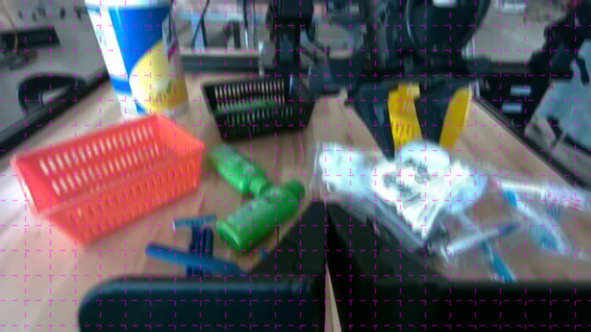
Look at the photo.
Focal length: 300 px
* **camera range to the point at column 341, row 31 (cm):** 358.5
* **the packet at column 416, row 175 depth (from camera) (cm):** 28.4
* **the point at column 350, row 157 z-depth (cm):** 36.4
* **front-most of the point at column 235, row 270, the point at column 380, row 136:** point at column 235, row 270
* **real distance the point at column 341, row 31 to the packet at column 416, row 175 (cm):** 371.6
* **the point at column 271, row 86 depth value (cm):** 50.7
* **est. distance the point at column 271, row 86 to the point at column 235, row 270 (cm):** 34.6
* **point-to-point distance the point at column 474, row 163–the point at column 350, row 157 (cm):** 18.1
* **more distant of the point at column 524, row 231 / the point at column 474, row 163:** point at column 474, row 163
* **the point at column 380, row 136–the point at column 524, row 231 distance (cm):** 16.2
